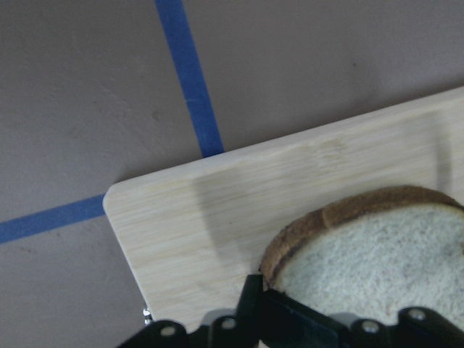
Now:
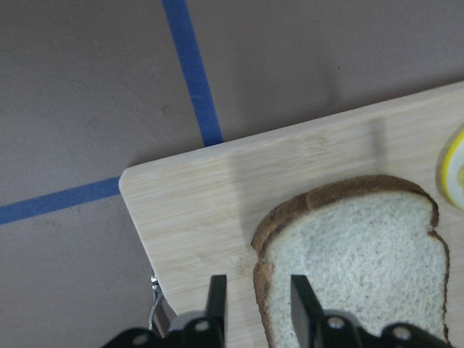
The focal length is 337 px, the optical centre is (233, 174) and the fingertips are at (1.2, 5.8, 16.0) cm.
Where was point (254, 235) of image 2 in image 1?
[262, 259]
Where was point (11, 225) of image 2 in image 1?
out of view
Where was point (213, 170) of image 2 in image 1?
[213, 184]
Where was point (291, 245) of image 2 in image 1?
[307, 270]
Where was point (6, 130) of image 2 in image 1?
out of view
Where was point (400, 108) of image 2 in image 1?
[426, 109]
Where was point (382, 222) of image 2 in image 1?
[411, 240]
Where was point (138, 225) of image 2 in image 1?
[127, 250]
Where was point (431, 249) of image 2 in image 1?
out of view
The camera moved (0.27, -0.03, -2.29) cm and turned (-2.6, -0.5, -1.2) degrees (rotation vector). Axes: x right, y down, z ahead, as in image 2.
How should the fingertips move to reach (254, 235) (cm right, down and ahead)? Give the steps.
In image 1: (262, 259)
Lens distortion: small
Corrected for the turn = (262, 259) rotated by (2.6, 0.5, 1.2) degrees = (263, 244)
Shift in x = 263 - 254 = 9 px, too small to triangulate
Depth by eye ≈ 17.6 cm
Right of the camera = (x - centre x) · depth / focal length = (254 - 233) · 17.6 / 337 = 1.1 cm
Down from the camera = (y - centre y) · depth / focal length = (235 - 174) · 17.6 / 337 = 3.2 cm
Offset = (right, down, depth) - fingertips = (1.1, 3.2, 17.6) - (1.2, 5.8, 16.0) = (-0.1, -2.6, 1.6) cm
Is that point where the fingertips would close? no
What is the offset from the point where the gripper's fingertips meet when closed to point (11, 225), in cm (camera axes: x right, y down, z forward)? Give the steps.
In image 1: out of view, so can't triangulate
Depth by eye ≈ 18.1 cm
Right of the camera = (x - centre x) · depth / focal length = (11 - 233) · 18.1 / 337 = -11.9 cm
Down from the camera = (y - centre y) · depth / focal length = (225 - 174) · 18.1 / 337 = 2.7 cm
Offset = (right, down, depth) - fingertips = (-11.9, 2.7, 18.1) - (1.2, 5.8, 16.0) = (-13.1, -3.1, 2.1) cm
Is that point where the fingertips would close? no
